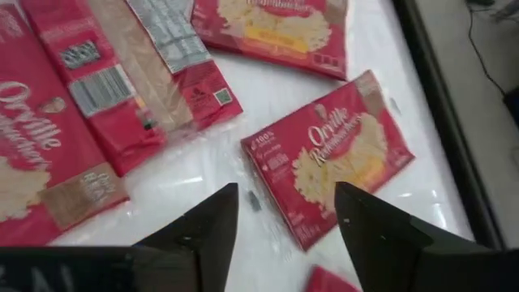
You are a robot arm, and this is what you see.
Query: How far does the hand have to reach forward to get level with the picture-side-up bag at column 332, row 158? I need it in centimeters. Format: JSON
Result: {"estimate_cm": 11.3}
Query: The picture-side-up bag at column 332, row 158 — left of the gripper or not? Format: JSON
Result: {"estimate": false}
